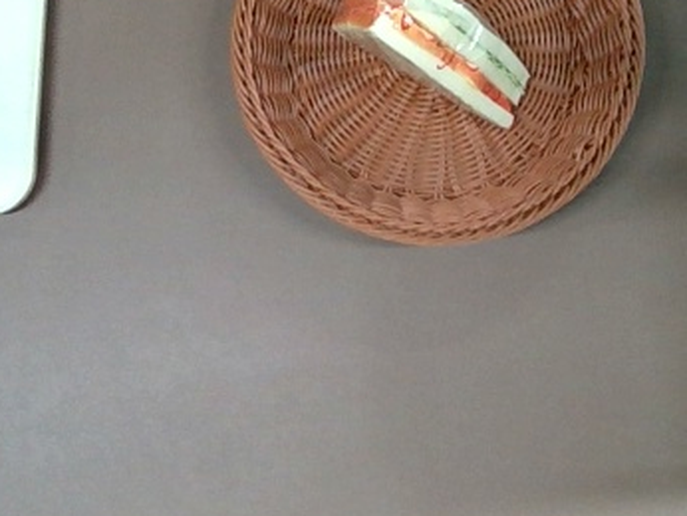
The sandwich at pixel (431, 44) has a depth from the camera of 490 mm.
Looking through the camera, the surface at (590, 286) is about 570 mm away.
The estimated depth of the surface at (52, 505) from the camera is 586 mm.
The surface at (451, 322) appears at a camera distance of 575 mm.
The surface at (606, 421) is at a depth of 562 mm.
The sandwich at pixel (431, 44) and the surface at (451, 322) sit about 206 mm from each other.
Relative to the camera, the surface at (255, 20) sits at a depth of 553 mm.
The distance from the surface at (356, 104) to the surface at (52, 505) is 372 mm.
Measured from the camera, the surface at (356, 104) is 578 mm away.
